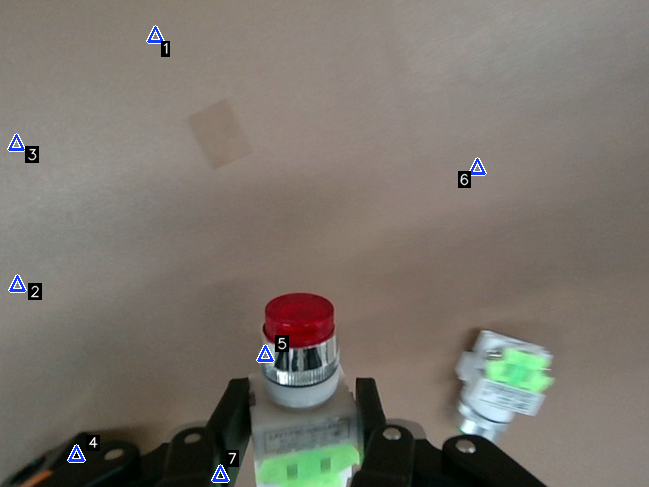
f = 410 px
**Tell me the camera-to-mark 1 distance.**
Around 20.1 cm.

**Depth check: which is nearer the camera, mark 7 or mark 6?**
Mark 7.

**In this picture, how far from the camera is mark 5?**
Around 14.1 cm.

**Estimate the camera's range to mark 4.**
Around 25.2 cm.

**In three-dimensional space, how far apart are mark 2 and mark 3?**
Around 8.1 cm.

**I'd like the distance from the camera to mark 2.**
Around 23.7 cm.

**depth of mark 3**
Around 21.6 cm.

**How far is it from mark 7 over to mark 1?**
Around 19.5 cm.

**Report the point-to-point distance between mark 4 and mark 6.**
Around 29.0 cm.

